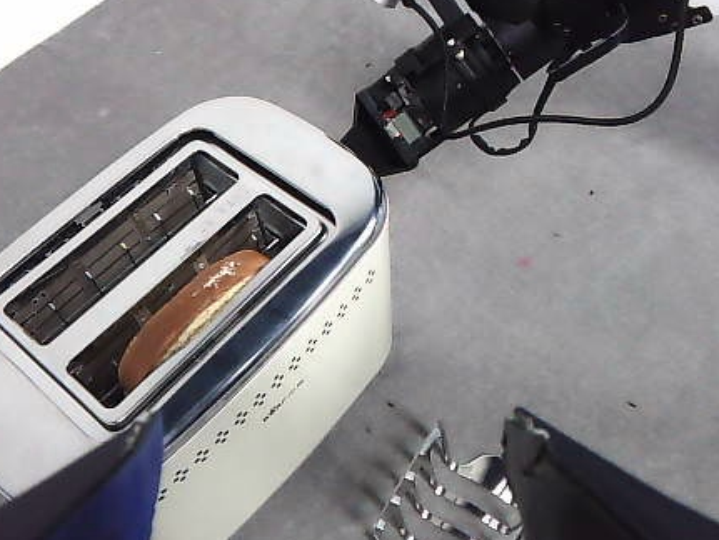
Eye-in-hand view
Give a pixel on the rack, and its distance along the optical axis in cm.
<444, 539>, 48.5 centimeters

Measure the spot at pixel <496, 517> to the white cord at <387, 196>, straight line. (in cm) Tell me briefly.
I'd need a view that shows the white cord, and this one doesn't.

